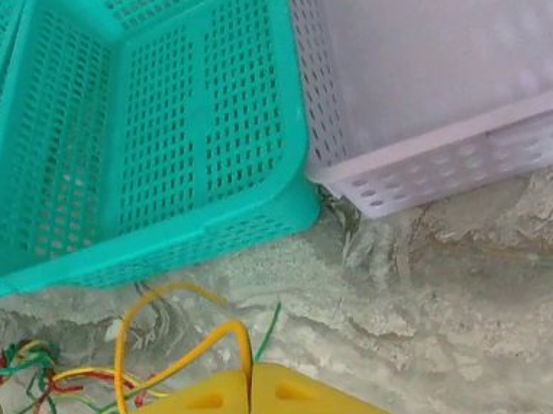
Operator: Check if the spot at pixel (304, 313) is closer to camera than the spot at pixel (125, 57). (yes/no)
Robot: Yes.
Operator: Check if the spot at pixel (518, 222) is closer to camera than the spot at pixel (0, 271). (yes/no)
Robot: Yes.
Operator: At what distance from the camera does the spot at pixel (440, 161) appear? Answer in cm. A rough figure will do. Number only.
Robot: 30
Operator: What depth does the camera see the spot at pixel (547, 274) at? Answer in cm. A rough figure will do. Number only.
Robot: 31
